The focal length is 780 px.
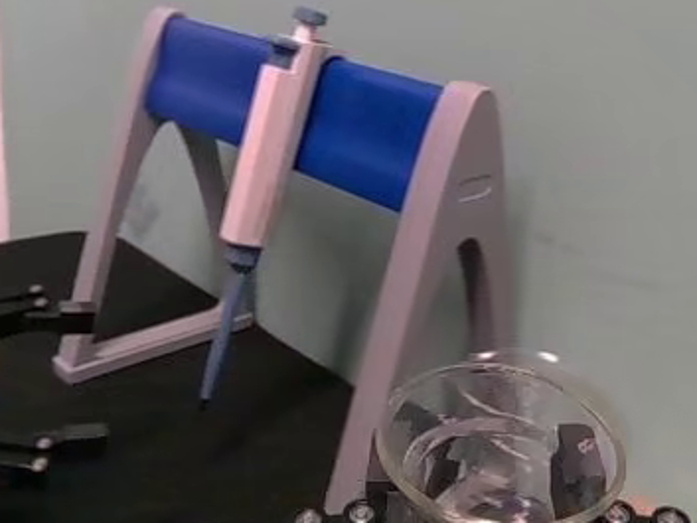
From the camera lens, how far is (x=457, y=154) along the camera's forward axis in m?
0.371

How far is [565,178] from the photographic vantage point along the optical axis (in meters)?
0.445

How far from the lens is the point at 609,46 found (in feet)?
1.326

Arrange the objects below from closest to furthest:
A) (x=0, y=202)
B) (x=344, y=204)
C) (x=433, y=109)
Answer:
1. (x=433, y=109)
2. (x=344, y=204)
3. (x=0, y=202)

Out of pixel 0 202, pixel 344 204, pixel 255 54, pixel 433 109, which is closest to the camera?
pixel 433 109

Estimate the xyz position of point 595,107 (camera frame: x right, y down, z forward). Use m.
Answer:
(0.138, -0.086, 0.419)

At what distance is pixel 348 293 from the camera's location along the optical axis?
616 mm

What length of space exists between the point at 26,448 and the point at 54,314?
3.22 inches

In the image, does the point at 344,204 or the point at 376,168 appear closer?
the point at 376,168

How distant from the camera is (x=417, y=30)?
505mm

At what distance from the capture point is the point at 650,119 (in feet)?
1.299

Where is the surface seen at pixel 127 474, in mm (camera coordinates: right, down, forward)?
(-136, 132, 515)

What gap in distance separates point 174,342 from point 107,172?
156mm

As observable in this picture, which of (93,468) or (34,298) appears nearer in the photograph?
(34,298)

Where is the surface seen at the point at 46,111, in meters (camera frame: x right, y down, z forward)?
(-0.358, -0.181, 0.968)

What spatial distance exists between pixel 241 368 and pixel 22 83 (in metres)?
0.569

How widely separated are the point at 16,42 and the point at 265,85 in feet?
2.269

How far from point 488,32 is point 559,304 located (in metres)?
0.173

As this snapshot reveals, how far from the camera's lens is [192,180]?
0.752 meters

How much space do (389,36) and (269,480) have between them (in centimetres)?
30.4

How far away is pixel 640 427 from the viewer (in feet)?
1.450

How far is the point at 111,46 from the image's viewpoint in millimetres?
818

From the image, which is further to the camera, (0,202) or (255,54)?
(0,202)
